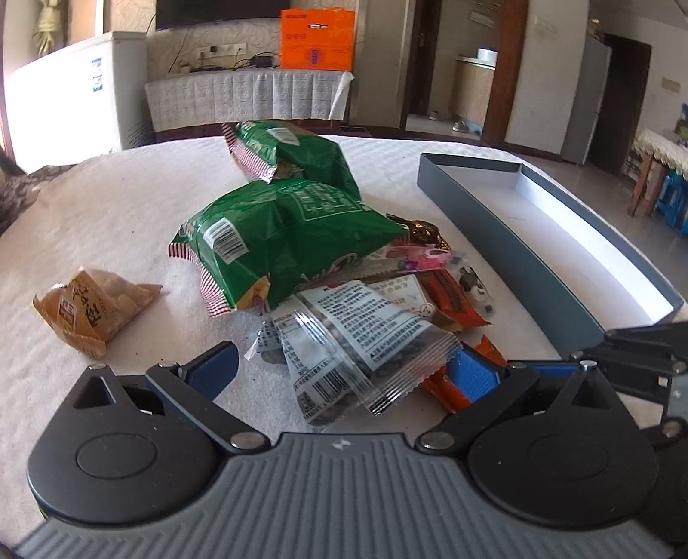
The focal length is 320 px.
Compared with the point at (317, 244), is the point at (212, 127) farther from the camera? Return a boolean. true
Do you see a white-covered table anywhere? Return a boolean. true
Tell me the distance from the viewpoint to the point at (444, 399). 0.159 m
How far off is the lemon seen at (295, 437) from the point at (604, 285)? I can't answer that: there isn't a lemon in the photo.
